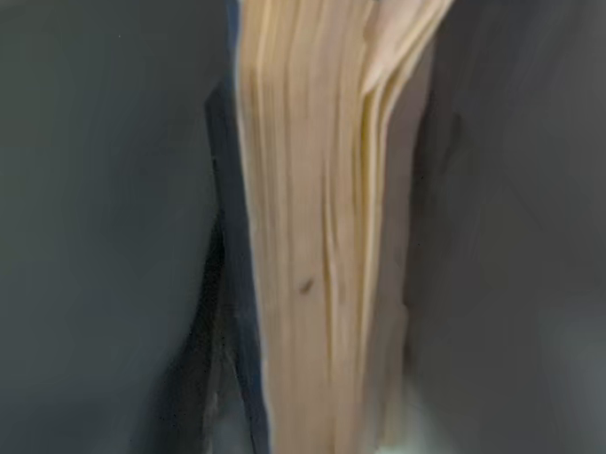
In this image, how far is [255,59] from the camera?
0.07 m

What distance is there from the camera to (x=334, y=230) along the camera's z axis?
0.08 meters

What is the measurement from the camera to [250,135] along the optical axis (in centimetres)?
7.2

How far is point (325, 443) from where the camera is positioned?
0.271ft

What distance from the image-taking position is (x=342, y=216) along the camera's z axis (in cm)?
7.9
